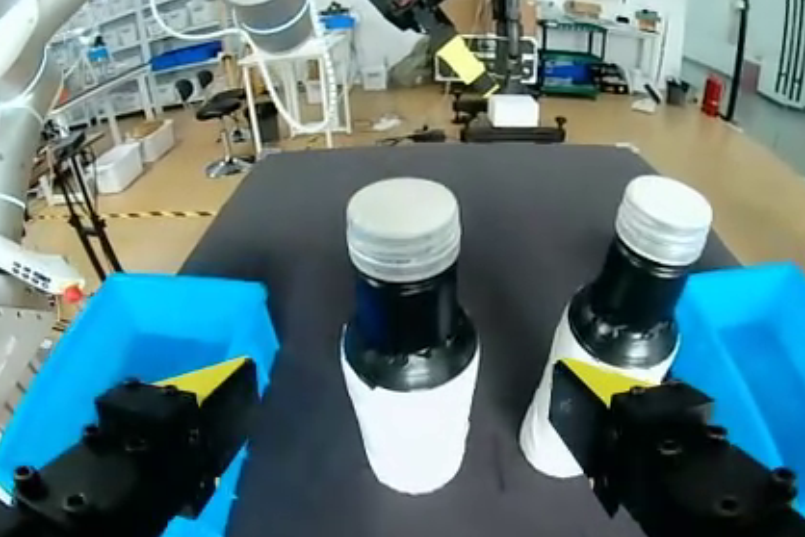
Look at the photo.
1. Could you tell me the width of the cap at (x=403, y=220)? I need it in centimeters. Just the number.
3.7
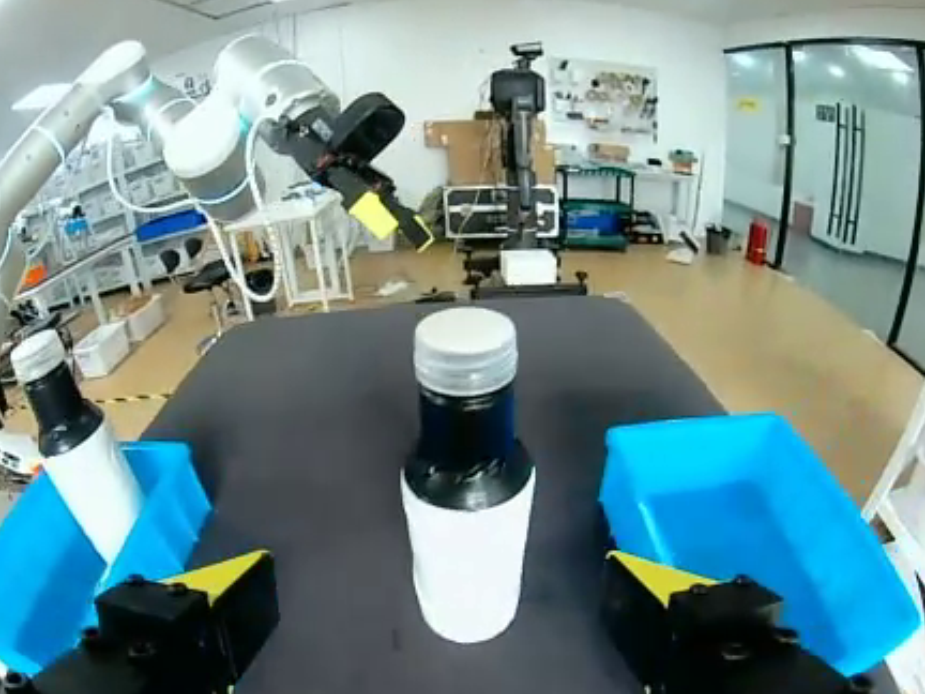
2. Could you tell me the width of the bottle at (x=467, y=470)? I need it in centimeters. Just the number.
5.8
